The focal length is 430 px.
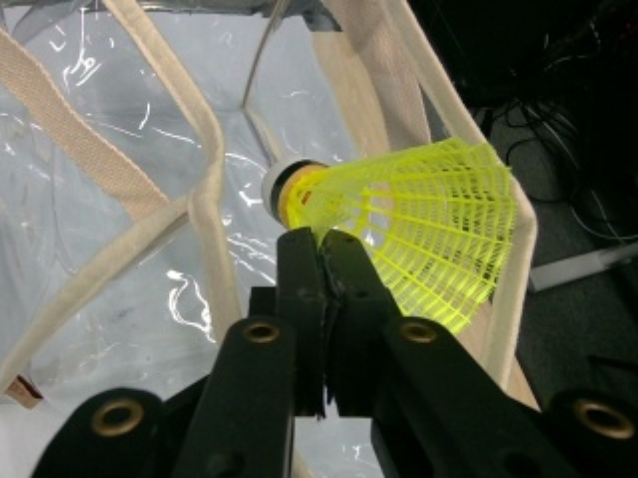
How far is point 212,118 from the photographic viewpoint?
0.151 meters

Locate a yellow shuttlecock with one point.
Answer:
(423,226)

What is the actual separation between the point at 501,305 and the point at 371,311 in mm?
65

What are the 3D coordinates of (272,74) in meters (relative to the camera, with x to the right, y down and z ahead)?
(-0.044, -0.153, 0.401)

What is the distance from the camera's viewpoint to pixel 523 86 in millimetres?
1533

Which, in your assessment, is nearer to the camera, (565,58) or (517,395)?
(517,395)

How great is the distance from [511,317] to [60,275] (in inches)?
10.35

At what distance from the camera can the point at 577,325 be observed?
1.348m

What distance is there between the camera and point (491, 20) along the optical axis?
1.390 meters

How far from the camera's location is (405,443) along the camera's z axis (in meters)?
0.068

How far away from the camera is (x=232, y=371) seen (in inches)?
2.44

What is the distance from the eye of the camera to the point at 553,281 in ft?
4.414

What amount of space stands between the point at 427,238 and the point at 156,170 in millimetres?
241

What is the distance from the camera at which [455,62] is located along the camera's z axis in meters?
1.504

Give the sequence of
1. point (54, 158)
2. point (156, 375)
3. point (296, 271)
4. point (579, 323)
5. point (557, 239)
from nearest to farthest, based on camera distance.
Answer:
1. point (296, 271)
2. point (156, 375)
3. point (54, 158)
4. point (579, 323)
5. point (557, 239)

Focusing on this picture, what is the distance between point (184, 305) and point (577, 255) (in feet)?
4.852

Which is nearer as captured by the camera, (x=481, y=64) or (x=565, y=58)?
(x=481, y=64)

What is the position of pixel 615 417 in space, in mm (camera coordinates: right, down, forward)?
(38, 23, 60)
